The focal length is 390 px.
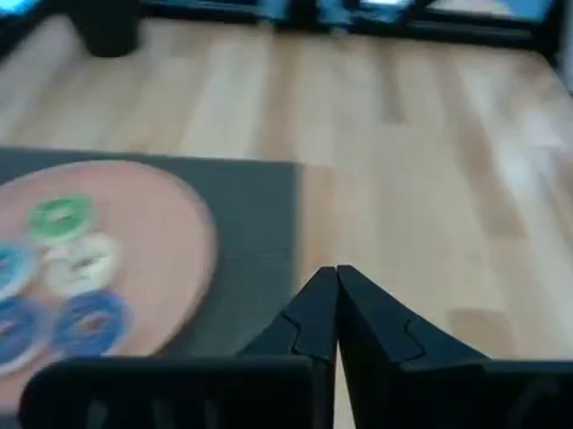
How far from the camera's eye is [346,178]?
37.8cm

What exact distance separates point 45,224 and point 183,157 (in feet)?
0.45

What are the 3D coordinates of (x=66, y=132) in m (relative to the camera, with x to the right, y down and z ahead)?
(-0.225, -0.084, 0.405)

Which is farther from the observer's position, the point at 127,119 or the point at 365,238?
the point at 127,119

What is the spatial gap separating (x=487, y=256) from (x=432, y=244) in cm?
4.7

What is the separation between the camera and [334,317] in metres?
0.07

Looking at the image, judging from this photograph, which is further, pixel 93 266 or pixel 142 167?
pixel 142 167

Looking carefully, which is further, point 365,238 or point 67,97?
point 67,97

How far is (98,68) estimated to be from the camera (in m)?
0.49

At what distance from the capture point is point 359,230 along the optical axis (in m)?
0.34

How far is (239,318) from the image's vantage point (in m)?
0.28

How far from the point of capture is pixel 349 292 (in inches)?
3.36

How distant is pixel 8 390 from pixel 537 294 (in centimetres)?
36.9

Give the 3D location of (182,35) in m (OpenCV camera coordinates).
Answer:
(-0.148, -0.255, 0.557)

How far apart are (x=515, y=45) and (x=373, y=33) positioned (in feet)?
0.73

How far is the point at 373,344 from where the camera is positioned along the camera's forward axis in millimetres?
66

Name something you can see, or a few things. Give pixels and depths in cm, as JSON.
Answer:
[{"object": "dark mat", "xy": [259, 238], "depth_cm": 32.5}]

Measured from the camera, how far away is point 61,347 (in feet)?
0.78
